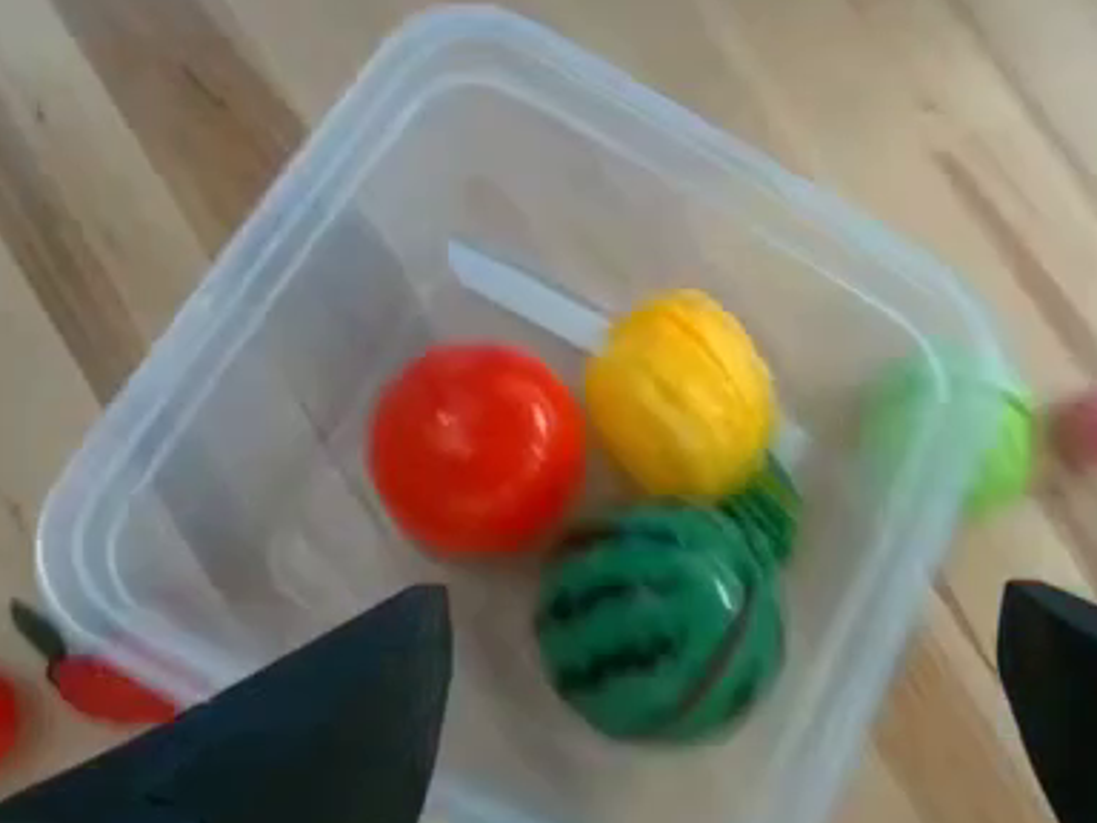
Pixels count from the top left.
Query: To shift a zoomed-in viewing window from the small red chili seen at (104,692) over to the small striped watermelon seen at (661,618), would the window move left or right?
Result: right
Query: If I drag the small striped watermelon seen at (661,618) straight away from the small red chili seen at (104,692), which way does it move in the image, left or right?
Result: right
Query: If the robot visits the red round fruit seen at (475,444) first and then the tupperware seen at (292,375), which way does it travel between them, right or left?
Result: left
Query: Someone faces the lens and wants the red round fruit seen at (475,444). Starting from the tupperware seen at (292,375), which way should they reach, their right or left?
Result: left
